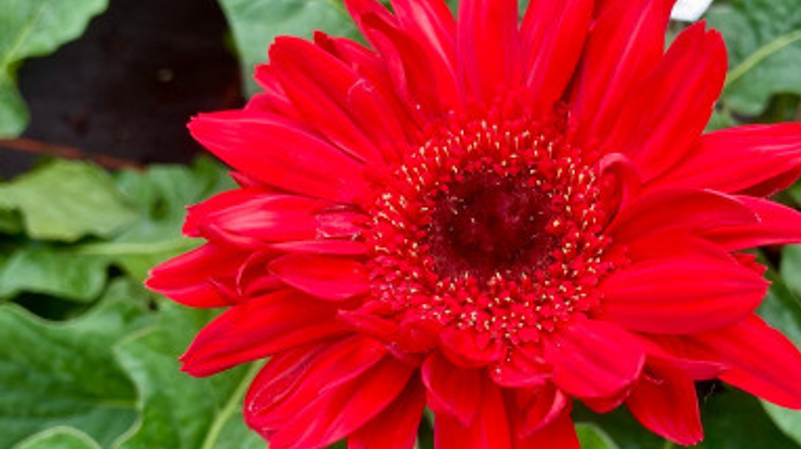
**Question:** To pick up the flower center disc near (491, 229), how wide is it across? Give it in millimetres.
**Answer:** 34 millimeters

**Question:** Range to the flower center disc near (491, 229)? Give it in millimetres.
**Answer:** 277 millimeters

